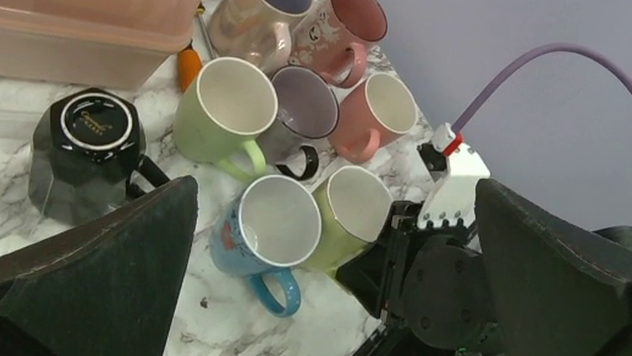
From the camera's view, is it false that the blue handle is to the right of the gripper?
Yes
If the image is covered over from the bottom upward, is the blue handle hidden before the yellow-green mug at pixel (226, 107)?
Yes
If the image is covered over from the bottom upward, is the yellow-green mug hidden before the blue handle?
No
